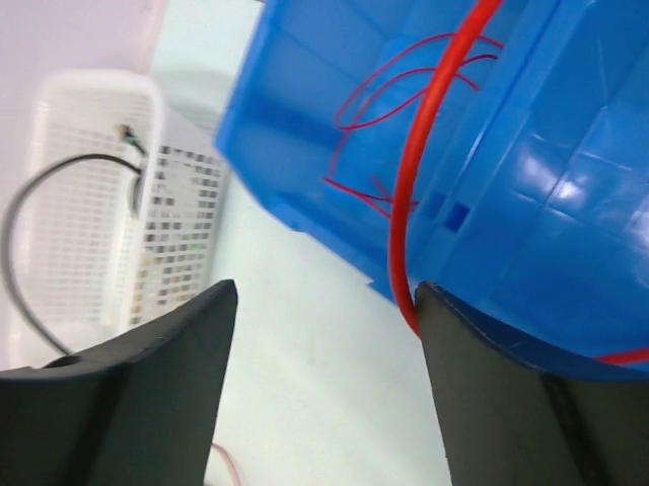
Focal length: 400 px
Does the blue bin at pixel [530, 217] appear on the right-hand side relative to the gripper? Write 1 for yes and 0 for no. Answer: 1
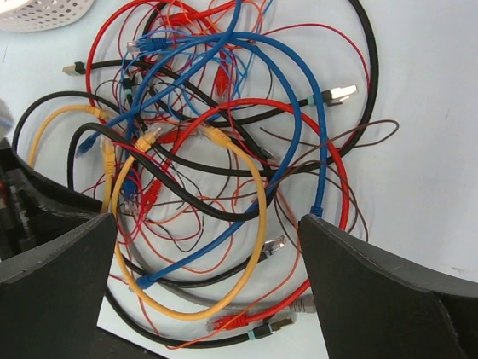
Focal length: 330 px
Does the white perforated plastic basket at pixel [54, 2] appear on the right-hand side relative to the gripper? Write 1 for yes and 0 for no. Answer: 0
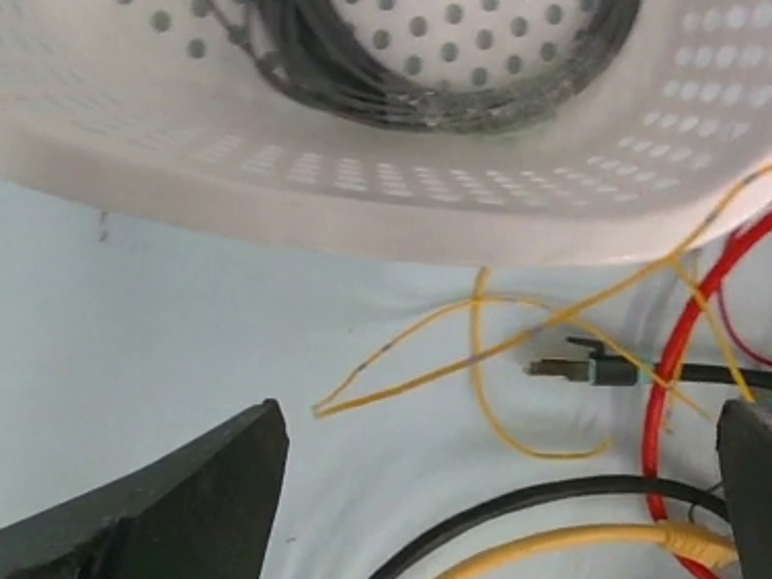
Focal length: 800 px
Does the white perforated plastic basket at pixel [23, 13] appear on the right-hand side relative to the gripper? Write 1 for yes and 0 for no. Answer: 0
